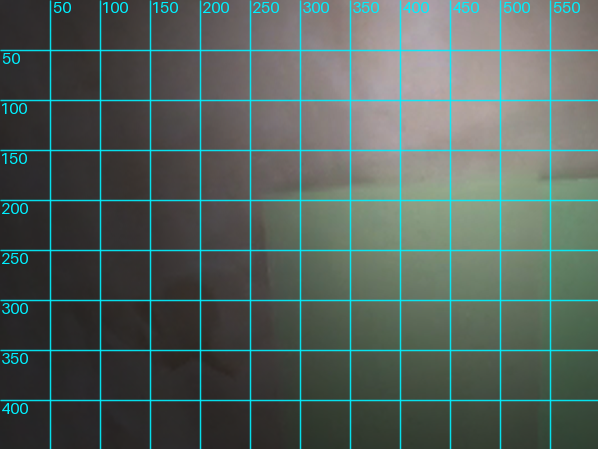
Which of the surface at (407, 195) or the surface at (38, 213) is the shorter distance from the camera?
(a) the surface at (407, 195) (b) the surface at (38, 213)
(a)
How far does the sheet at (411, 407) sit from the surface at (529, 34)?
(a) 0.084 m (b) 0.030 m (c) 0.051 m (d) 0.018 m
(a)
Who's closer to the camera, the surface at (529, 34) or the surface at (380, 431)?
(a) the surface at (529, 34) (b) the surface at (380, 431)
(a)
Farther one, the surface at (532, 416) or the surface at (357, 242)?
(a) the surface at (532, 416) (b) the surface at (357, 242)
(b)
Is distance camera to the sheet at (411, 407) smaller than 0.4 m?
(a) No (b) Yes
(b)
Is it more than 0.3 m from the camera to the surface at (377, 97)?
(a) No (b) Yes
(a)
